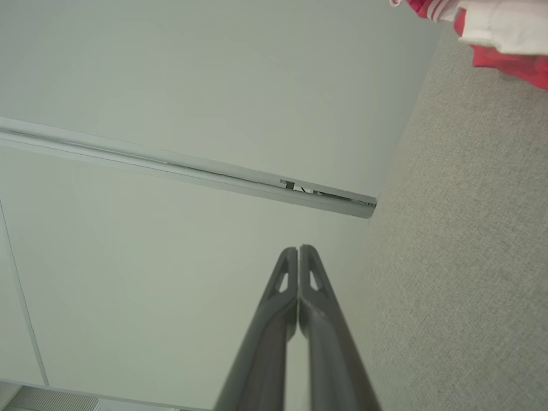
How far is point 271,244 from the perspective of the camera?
0.82m

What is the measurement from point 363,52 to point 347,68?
0.149ft

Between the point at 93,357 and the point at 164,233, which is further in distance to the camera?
the point at 93,357

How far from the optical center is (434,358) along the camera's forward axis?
200 mm

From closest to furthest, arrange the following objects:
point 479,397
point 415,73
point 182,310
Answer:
point 479,397
point 415,73
point 182,310

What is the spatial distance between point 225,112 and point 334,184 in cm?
31.9

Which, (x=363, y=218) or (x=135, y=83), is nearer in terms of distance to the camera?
(x=135, y=83)

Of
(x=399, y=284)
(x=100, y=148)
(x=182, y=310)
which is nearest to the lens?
(x=399, y=284)

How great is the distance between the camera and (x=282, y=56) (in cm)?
64.1

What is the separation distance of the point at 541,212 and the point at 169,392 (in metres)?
1.31

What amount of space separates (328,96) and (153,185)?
1.635 ft

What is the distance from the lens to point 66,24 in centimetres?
64.3

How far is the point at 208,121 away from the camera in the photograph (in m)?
0.70

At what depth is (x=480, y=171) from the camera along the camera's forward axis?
20.4 cm

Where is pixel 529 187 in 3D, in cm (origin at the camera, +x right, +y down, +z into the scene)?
(15.4, -1.1, 15.8)

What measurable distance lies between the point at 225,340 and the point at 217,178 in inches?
22.71

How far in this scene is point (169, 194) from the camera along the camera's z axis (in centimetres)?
78.0

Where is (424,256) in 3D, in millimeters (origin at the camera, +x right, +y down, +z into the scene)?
(138, 46, 247)

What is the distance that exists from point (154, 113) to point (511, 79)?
0.69 meters

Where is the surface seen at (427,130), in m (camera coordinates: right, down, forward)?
(0.173, -0.086, 0.315)

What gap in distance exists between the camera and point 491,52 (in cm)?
16.3

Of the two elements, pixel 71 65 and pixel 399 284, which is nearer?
pixel 399 284

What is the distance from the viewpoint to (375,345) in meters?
0.30
